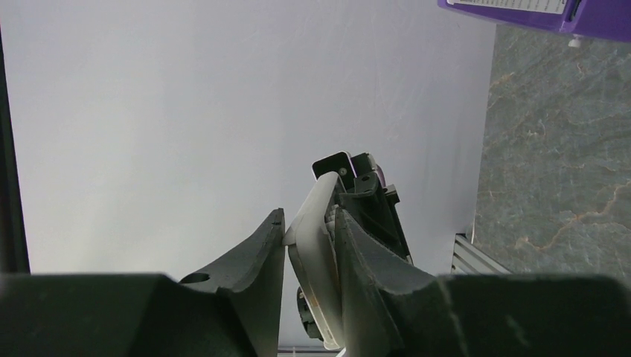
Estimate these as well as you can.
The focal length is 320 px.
Euclidean distance, fingertips → the purple stand at [592, 18]?
15.6 in
